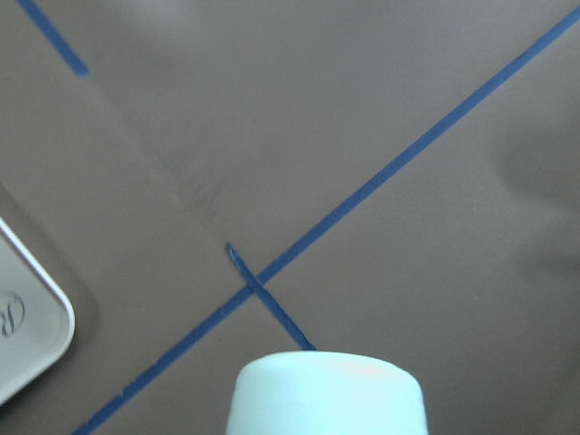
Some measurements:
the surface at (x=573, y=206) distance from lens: 40.9 cm.
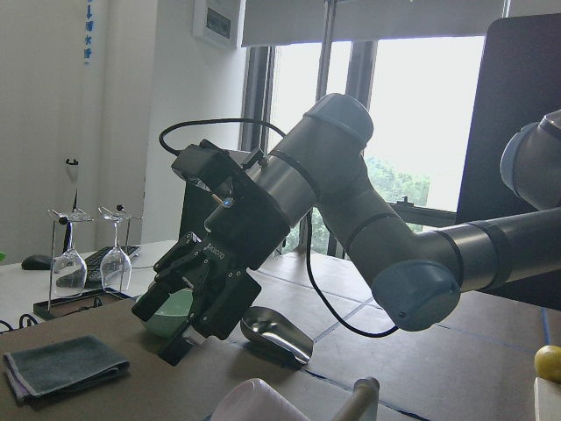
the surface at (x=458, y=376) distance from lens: 71.4 cm.
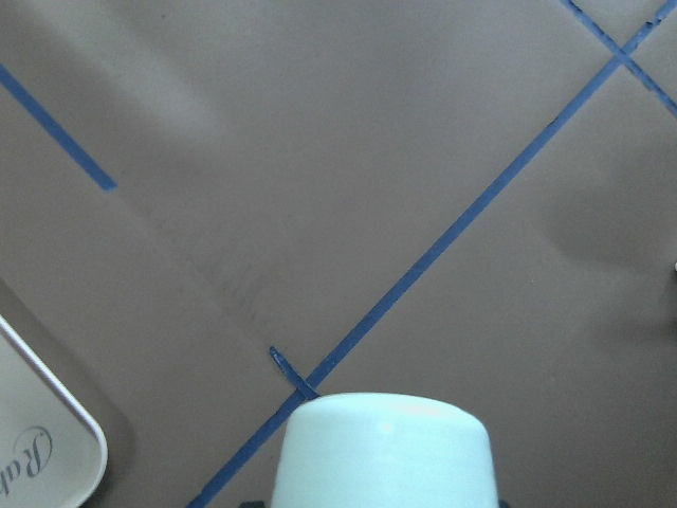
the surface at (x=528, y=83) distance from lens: 41.1 cm.
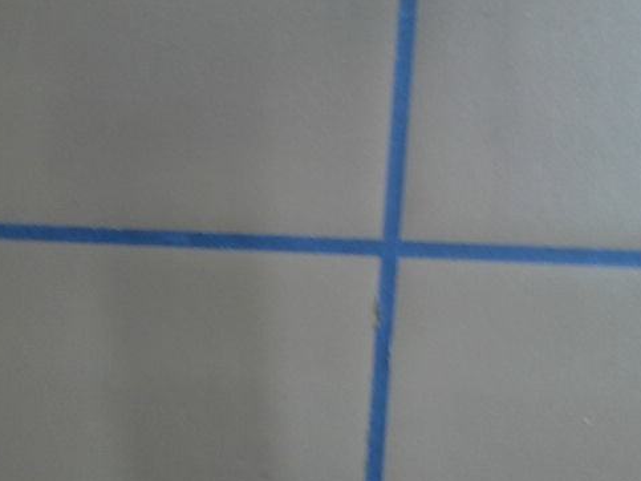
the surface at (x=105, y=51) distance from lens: 34.1 cm.
